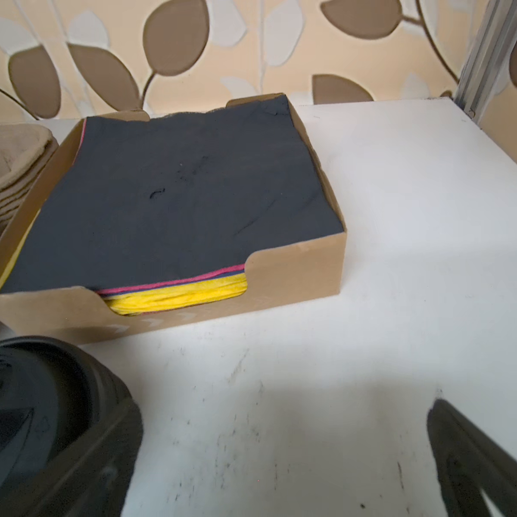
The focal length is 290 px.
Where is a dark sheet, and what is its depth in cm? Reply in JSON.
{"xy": [183, 191], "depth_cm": 21.6}
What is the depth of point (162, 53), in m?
0.407
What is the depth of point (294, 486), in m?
0.141
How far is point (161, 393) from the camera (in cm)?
17.2
